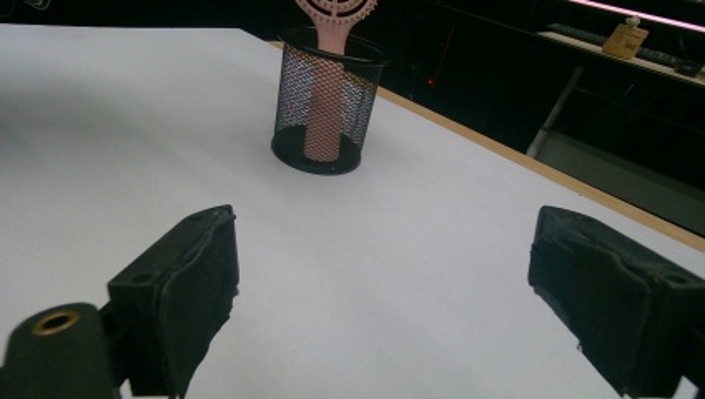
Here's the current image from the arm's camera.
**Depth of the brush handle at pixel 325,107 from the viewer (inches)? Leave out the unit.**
10.8

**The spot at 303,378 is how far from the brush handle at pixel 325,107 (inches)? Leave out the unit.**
7.4

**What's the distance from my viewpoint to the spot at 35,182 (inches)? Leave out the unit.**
8.8

